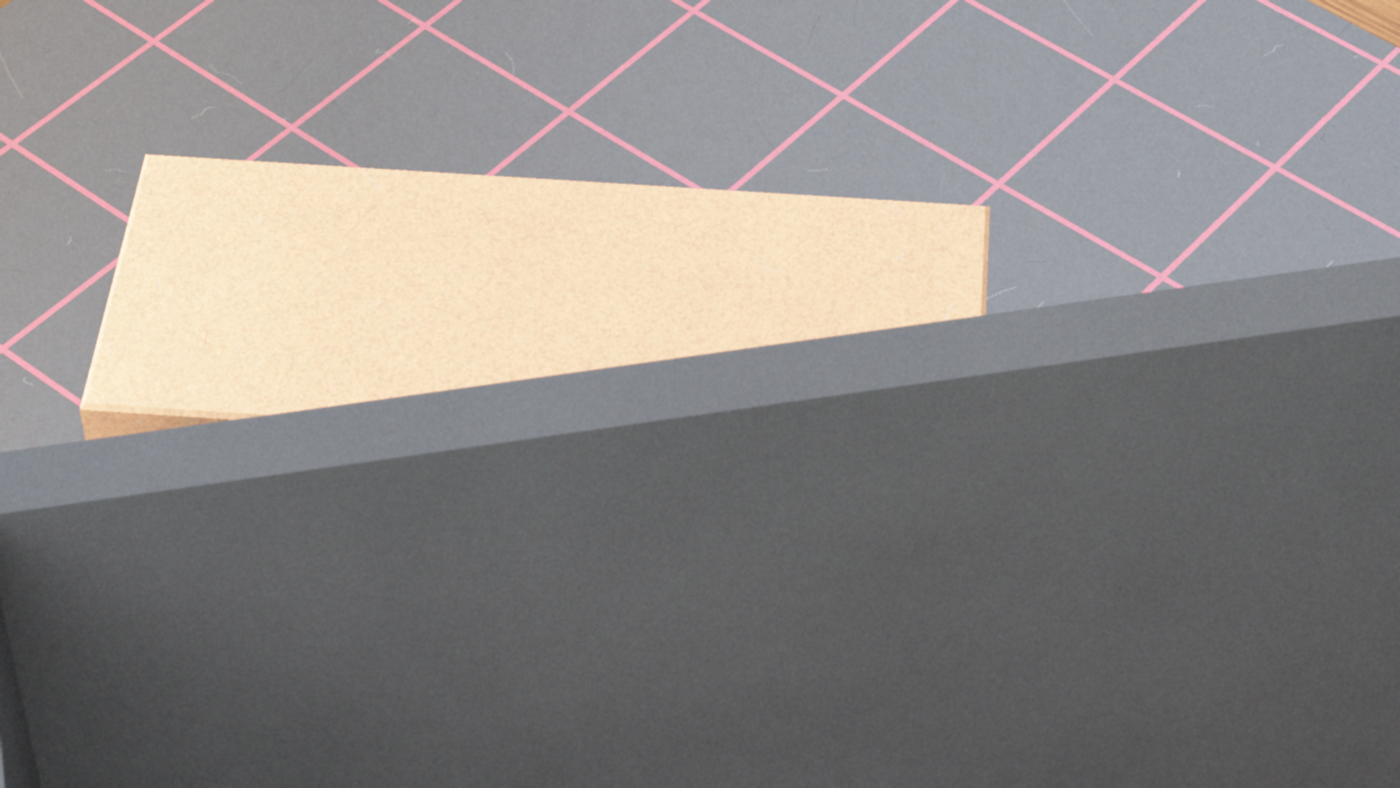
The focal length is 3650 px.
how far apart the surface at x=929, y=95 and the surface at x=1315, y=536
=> ~32.5 cm
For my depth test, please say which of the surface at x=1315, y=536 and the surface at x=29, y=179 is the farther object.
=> The surface at x=29, y=179
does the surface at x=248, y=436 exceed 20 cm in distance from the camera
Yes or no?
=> Yes
